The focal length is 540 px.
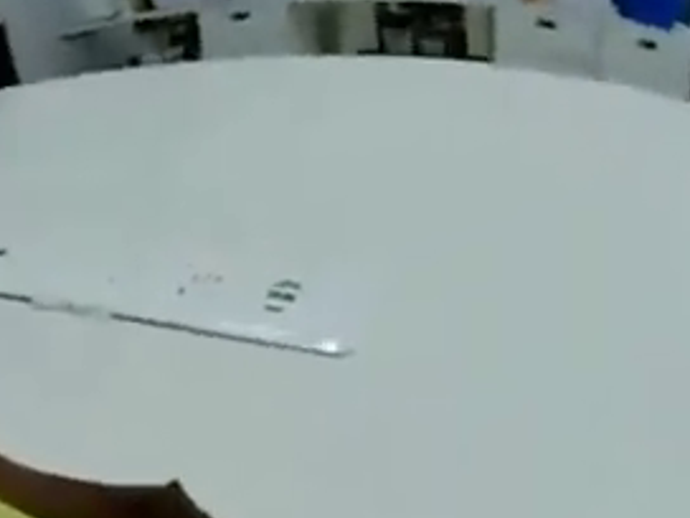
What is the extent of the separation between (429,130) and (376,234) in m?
0.182

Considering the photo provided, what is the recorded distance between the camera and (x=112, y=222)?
32.7cm

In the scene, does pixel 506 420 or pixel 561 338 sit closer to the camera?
pixel 506 420

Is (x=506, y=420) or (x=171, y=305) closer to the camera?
(x=506, y=420)

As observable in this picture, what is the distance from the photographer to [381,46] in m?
4.224

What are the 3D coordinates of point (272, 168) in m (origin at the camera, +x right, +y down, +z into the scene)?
(-0.050, -0.065, 0.383)

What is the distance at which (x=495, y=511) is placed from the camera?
15.4cm

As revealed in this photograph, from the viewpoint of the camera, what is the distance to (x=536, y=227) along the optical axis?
30.3 cm

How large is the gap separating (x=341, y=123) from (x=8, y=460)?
1.254 ft

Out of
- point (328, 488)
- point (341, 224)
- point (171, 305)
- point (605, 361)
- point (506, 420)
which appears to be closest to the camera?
point (328, 488)

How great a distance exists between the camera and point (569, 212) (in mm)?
320

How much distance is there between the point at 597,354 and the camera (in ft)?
0.705

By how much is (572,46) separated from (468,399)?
6.388 ft

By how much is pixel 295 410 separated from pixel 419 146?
0.897ft

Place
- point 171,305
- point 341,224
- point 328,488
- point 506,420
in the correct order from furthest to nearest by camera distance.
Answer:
point 341,224, point 171,305, point 506,420, point 328,488

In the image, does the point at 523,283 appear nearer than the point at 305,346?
No

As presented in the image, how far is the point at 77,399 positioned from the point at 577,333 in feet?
0.716

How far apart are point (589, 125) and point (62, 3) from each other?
2802mm

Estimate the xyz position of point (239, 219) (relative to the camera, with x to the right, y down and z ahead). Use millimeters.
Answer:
(-62, -24, 319)

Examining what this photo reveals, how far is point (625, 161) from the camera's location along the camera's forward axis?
0.401 m

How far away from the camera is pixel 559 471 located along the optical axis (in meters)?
0.165

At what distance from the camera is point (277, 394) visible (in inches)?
7.86

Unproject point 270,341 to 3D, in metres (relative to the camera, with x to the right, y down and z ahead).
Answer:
(-0.031, 0.035, 0.225)
